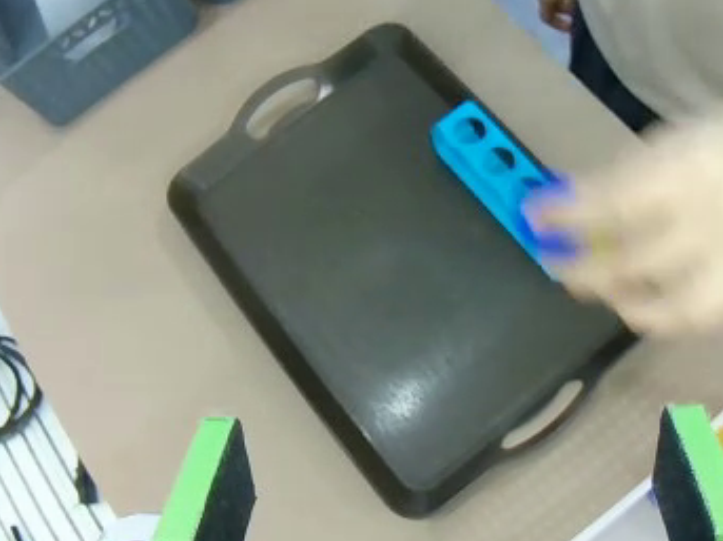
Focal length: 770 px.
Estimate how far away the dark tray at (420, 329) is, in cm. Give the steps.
Actual size ≈ 22.3 cm
Edges: (276, 353), (481, 205)
Size in the image = √((481 − 276)² + (353 − 205)²) = 253 px
Distance = focal length × actual size ÷ size in the image = 770 × 22.3 ÷ 253 = 67.9 cm
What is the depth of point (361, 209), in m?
0.697
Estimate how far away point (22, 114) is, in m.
0.782
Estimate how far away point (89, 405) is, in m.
0.658
